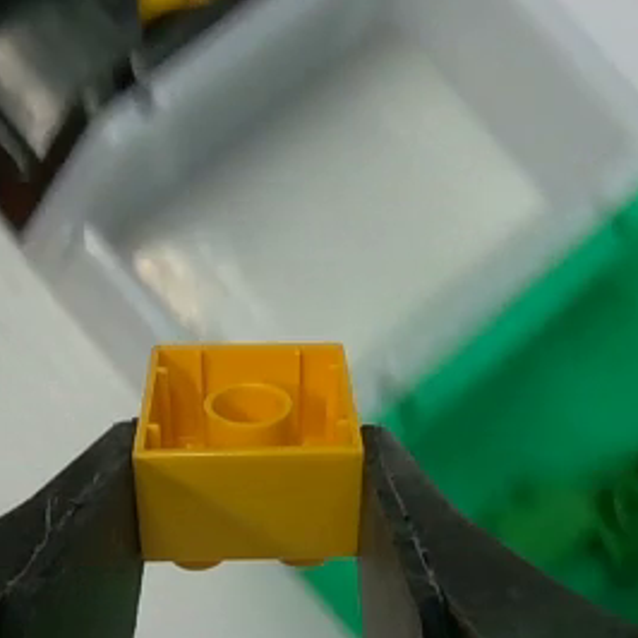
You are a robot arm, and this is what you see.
Before I do anything, I need to know how wide the yellow brick at pixel column 248, row 449 is. Use centimetres. A rough figure will do. Tell me briefly. Answer: Approximately 3 cm.
I'd like the distance from the camera to the yellow brick at pixel column 248, row 449. Use centimetres. A rough figure will do. Tell me briefly. Answer: Depth: 13 cm.
